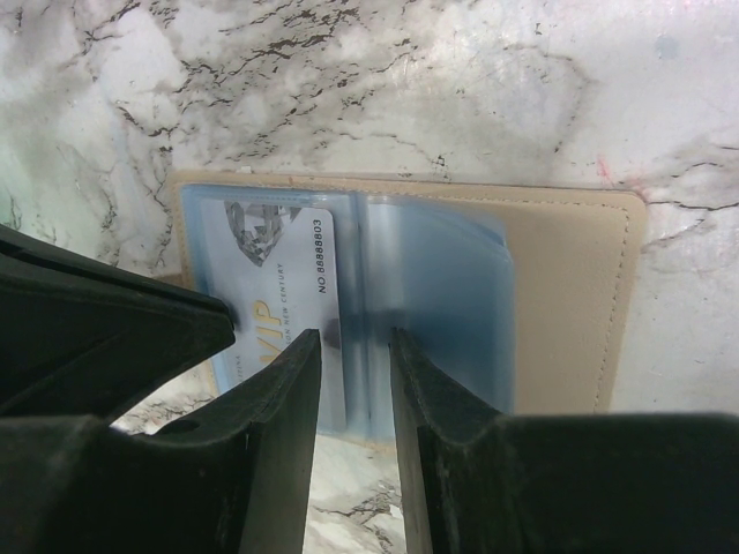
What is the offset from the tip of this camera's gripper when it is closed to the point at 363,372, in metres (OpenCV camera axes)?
(0.003, 0.014, 0.013)

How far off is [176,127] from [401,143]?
3.51 inches

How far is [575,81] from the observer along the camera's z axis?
0.347 ft

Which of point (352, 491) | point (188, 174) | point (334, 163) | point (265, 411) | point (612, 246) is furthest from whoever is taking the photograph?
point (352, 491)

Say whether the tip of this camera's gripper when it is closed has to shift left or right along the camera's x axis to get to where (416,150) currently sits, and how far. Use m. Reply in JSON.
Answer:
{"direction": "right", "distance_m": 0.018}

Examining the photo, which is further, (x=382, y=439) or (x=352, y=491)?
(x=352, y=491)

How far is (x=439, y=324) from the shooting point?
14.4 cm

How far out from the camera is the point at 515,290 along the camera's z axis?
13.0 centimetres

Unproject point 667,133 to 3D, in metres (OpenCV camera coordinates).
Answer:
(0.067, -0.033, 0.101)

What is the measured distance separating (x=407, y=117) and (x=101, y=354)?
11.6 cm

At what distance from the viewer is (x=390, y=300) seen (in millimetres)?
148

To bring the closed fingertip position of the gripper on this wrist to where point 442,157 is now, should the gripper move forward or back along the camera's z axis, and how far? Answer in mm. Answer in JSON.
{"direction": "back", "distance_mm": 23}

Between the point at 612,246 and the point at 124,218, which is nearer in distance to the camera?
the point at 612,246

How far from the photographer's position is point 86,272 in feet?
0.45

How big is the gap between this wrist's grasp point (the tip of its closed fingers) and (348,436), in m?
0.05

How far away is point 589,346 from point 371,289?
6.7cm

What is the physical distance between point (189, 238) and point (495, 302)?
0.12 m

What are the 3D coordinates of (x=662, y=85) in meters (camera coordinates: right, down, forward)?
(0.064, -0.043, 0.099)

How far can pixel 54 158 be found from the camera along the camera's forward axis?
204 millimetres

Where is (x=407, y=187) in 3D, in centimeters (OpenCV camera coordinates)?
(1.0, -2.7, 13.4)

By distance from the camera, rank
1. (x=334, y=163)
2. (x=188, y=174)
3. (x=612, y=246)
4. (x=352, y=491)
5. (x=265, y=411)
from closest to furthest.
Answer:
(x=265, y=411)
(x=612, y=246)
(x=334, y=163)
(x=188, y=174)
(x=352, y=491)

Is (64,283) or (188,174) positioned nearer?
(64,283)

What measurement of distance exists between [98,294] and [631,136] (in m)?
0.15

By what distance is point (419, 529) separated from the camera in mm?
66

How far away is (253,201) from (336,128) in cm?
3.8

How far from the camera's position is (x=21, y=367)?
124 mm

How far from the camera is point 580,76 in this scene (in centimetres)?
10.5
